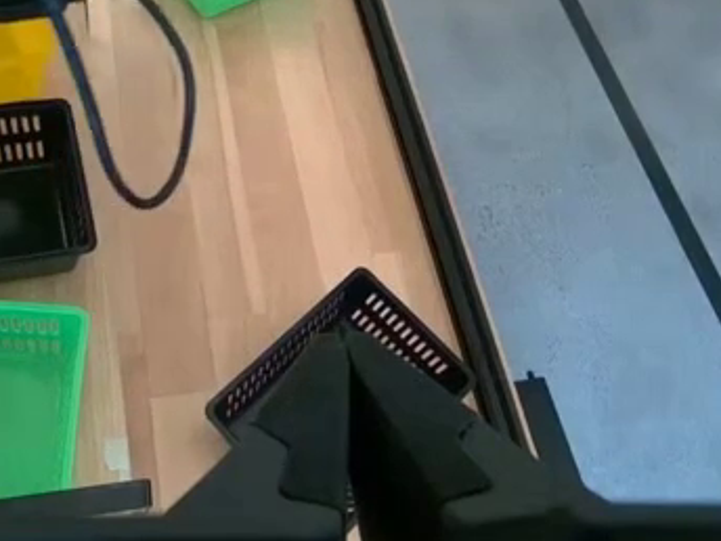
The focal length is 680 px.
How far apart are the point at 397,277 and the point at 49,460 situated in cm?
28.9

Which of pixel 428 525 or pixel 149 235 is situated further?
pixel 149 235

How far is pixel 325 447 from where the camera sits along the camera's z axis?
67mm

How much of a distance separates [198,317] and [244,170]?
135mm

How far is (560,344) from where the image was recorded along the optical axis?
1557 mm

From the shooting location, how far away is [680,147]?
6.451 feet

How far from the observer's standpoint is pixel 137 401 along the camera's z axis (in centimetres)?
44.1

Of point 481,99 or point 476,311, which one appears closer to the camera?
point 476,311

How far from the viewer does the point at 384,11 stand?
2.163 feet

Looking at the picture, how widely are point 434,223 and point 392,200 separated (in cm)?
4.0

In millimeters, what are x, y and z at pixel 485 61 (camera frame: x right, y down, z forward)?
(334, -570, 1868)

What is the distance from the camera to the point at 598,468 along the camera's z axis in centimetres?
146.1

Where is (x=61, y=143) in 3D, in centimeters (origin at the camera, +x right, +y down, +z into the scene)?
(-20.3, -8.6, 43.4)

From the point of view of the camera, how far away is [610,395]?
5.069 feet

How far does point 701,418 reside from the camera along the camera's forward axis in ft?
5.240

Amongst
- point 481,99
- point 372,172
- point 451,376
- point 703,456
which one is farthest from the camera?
point 481,99

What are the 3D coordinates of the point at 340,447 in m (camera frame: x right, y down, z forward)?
(-0.002, 0.018, 0.067)

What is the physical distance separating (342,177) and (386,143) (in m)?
0.059

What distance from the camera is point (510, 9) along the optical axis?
199.9 centimetres

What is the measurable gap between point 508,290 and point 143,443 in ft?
4.056

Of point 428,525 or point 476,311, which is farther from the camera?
point 476,311

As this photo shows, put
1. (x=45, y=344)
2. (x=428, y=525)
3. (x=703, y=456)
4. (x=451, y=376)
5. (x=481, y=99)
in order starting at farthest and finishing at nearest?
(x=481, y=99) → (x=703, y=456) → (x=451, y=376) → (x=45, y=344) → (x=428, y=525)

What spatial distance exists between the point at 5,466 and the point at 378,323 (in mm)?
264
